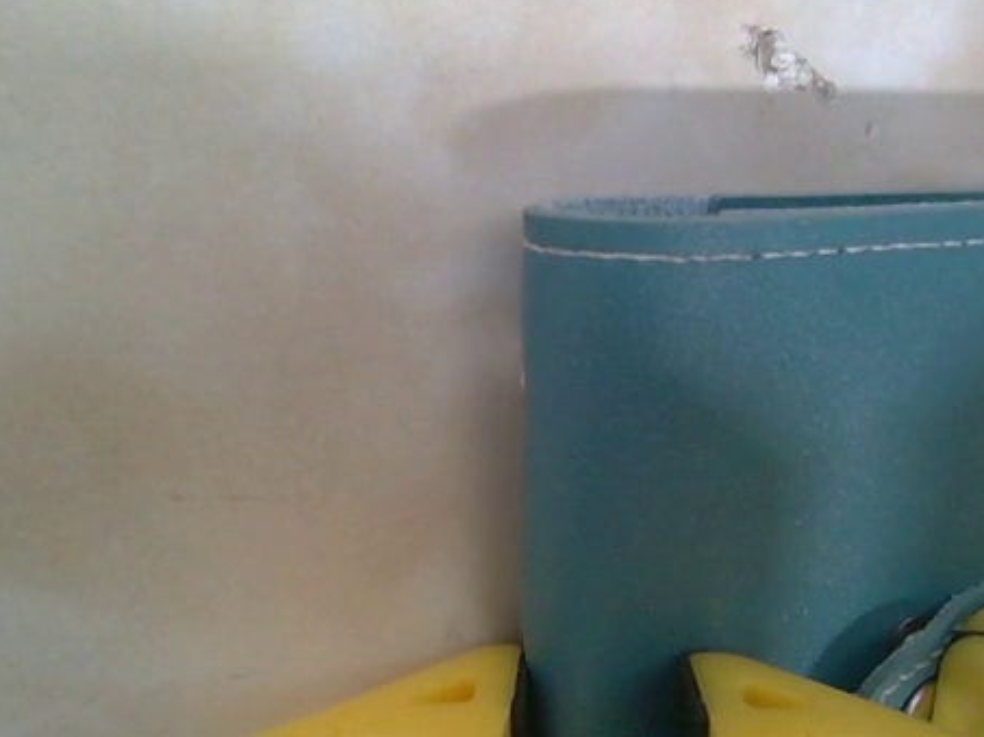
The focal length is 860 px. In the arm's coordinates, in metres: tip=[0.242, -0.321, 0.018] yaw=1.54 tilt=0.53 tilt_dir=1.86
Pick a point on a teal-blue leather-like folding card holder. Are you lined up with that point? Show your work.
Teal-blue leather-like folding card holder: pixel (822, 416)
Spot straight below the gripper: (614, 691)
Offset right in the image ≈ 0.018 m
Offset up in the image ≈ 0.032 m
Image right, in the arm's axes = (cos(yaw), sin(yaw)) = (cos(1.54), sin(1.54)) = (0.031, 1.000)
Image up, in the arm's axes = (-sin(yaw), cos(yaw)) = (-1.000, 0.031)
Move = offset right · image right + offset up · image up = 0.018 · (0.031, 1.000) + 0.032 · (-1.000, 0.031) = (-0.031, 0.019) m
New position = tip + move = (0.242, -0.321) + (-0.031, 0.019) = (0.211, -0.302) m
Length of the move = √((-0.031)² + 0.019²) = 0.036 m
Lined up (within 0.02 m)? 0.036 ≥ 0.02, so no
